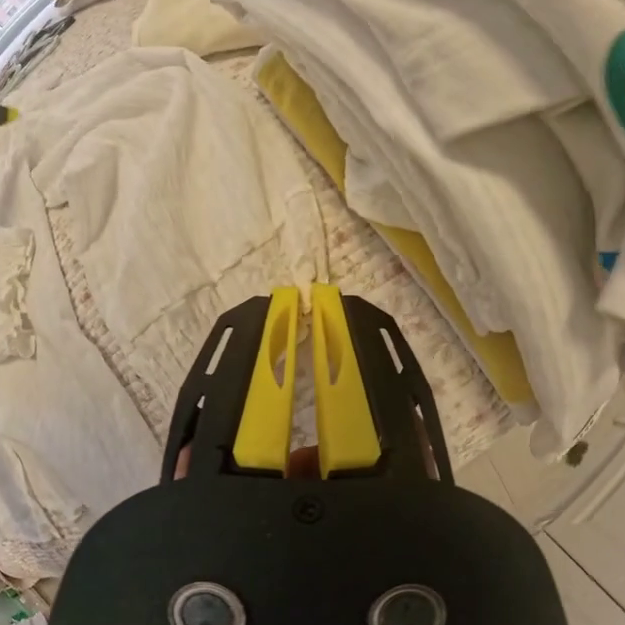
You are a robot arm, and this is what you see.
**Question:** I want the one farther from the camera, pixel (217, 194) or pixel (558, 267).
**Answer:** pixel (217, 194)

**Question:** What distance separates pixel (314, 120) from the camera (millimeters)?
**Answer:** 161 millimetres

**Question:** How much distance separates the camera from pixel (180, 57) (millimeters)?
**Answer:** 197 millimetres

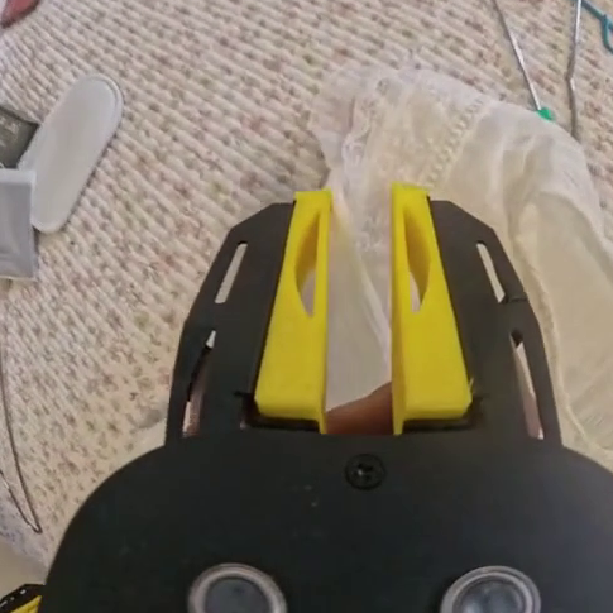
**Question:** I want the one farther from the camera, pixel (135, 33) or pixel (609, 182).
**Answer:** pixel (135, 33)

**Question:** What distance separates pixel (338, 78) from the camera (millimeters)?
**Answer:** 228 millimetres

**Question:** How much distance separates the camera from pixel (75, 46) (millimeters)?
**Answer:** 277 millimetres

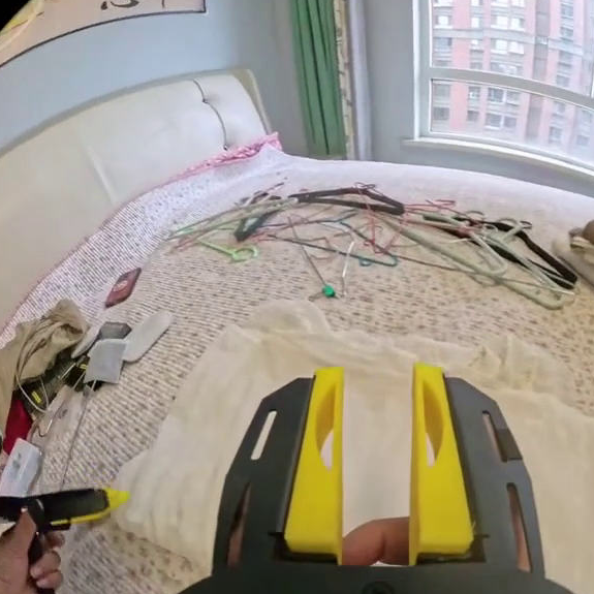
**Question:** I want the one farther from the camera, pixel (278, 214) or pixel (576, 276).
**Answer:** pixel (278, 214)

**Question:** What distance separates pixel (495, 137) from the camera (millimeters)?
**Answer:** 1839 millimetres

**Question:** How much distance separates the camera from pixel (546, 435) (millimeters)?
**Answer:** 248 millimetres

